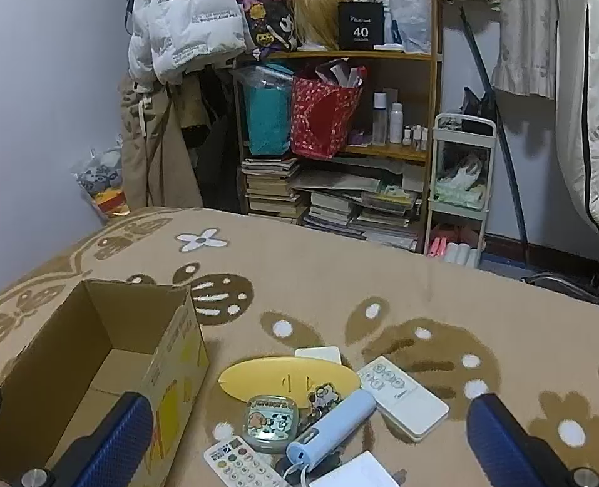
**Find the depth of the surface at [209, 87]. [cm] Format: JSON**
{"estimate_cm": 139.7}

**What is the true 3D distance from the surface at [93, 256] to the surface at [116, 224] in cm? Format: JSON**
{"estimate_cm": 15.9}

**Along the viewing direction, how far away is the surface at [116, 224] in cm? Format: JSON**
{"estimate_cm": 82.3}

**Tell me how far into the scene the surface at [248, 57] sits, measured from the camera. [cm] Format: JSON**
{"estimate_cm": 121.1}

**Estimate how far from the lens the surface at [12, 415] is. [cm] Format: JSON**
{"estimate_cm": 25.7}

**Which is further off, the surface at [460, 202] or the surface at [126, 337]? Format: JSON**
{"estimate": "surface at [460, 202]"}

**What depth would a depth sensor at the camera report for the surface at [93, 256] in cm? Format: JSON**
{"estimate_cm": 68.2}

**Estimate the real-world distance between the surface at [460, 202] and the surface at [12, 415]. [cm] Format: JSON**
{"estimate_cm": 118.8}

